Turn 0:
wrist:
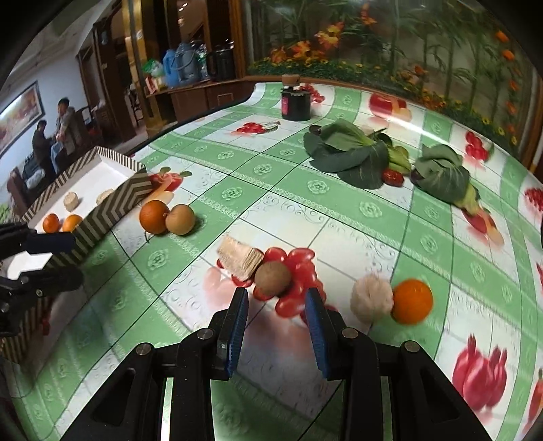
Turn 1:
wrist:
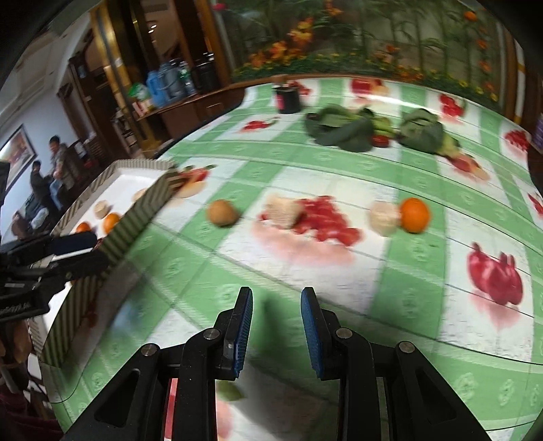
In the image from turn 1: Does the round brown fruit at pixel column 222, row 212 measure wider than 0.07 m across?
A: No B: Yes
A
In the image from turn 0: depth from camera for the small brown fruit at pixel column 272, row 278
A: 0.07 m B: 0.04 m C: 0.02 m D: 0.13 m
D
